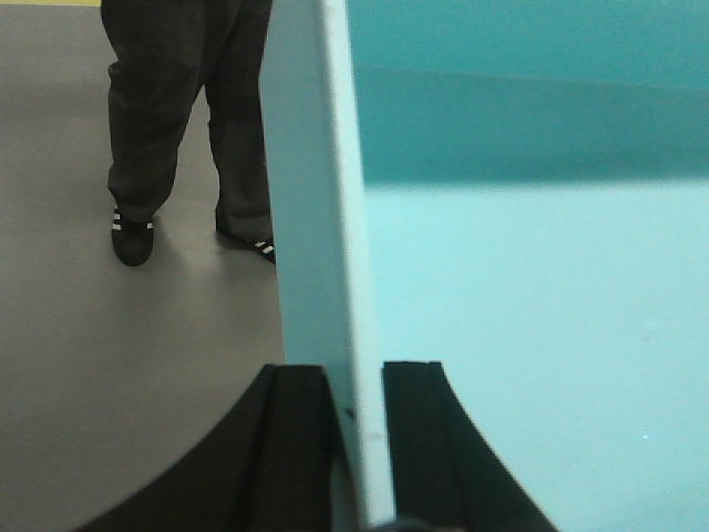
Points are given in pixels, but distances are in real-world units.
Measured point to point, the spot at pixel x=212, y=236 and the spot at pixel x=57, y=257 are 38.4 cm apart.
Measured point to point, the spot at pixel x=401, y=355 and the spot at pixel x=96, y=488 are 114.6 cm apart.
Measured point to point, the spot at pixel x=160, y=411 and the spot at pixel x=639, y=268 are 116.3 cm apart.
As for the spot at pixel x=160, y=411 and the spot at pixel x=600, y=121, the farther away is the spot at pixel x=160, y=411.
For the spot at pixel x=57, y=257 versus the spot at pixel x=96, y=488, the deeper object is the spot at pixel x=57, y=257.
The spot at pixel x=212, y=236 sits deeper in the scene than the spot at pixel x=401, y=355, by 132.9 cm.
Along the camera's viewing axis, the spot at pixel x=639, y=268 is 22.8 cm out.
